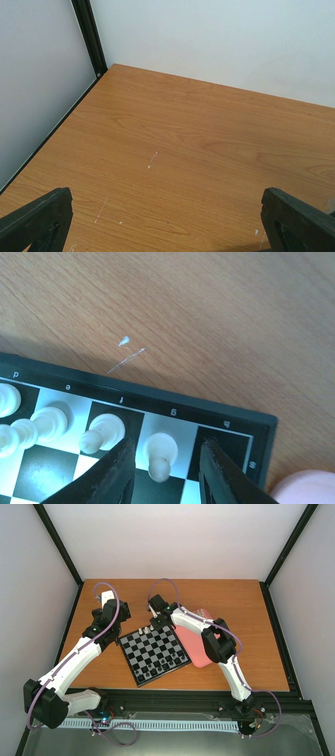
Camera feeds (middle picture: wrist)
fingertips—the board near 199,412 distance? Answer in meters.
Answer:
0.033 metres
